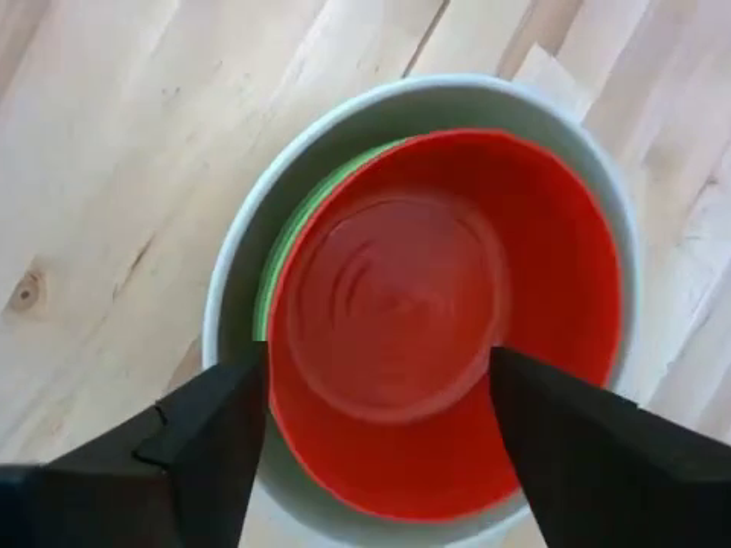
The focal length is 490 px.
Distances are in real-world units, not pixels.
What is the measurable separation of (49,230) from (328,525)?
153 mm

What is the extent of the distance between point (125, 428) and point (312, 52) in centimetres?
20.0

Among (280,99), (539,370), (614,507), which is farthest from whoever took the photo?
(280,99)

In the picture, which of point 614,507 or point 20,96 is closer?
point 614,507

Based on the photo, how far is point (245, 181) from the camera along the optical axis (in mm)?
215

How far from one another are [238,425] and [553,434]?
5.2 centimetres

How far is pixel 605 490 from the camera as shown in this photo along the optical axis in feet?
0.231

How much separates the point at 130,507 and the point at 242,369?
4.2cm

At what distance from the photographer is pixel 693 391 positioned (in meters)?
0.347

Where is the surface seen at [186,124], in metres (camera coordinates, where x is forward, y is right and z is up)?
(0.202, -0.075, 0.063)

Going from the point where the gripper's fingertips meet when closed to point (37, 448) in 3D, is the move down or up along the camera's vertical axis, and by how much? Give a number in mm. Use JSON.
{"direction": "down", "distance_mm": 48}

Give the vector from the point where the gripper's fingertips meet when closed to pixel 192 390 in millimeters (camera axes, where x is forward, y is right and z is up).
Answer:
(-30, -32, 2)

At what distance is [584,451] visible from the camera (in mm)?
75

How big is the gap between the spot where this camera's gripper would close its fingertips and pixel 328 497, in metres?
0.100

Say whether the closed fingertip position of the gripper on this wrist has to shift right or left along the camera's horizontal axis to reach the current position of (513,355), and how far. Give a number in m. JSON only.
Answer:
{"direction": "right", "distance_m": 0.027}

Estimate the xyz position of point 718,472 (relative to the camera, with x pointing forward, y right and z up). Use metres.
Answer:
(0.058, 0.041, -0.023)

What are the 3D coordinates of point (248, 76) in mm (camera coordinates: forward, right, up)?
(212, -51, 86)

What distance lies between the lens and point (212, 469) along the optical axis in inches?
2.77

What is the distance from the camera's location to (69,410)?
0.621 feet

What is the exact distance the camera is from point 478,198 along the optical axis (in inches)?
7.77

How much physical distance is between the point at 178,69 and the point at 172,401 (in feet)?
0.552

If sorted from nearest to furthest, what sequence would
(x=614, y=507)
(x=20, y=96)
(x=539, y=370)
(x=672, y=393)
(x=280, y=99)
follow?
(x=614, y=507), (x=539, y=370), (x=20, y=96), (x=280, y=99), (x=672, y=393)

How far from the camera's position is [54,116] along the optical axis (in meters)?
0.180

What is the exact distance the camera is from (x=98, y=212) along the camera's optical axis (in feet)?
0.621

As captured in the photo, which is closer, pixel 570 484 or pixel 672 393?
pixel 570 484

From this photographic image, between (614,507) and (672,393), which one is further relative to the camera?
(672,393)
